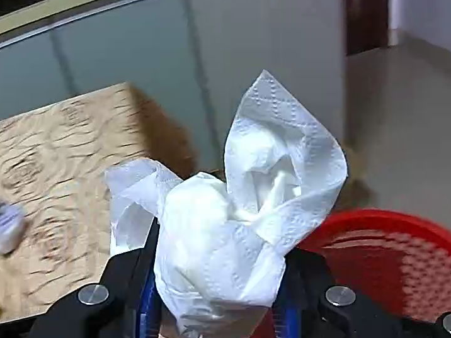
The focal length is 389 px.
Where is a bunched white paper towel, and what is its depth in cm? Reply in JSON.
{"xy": [239, 238], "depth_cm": 7.5}
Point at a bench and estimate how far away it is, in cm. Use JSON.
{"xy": [70, 156], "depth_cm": 46.5}
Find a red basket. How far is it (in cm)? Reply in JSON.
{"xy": [421, 270], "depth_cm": 30.1}
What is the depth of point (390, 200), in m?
1.169
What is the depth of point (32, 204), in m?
0.395
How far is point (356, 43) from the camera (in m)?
2.116
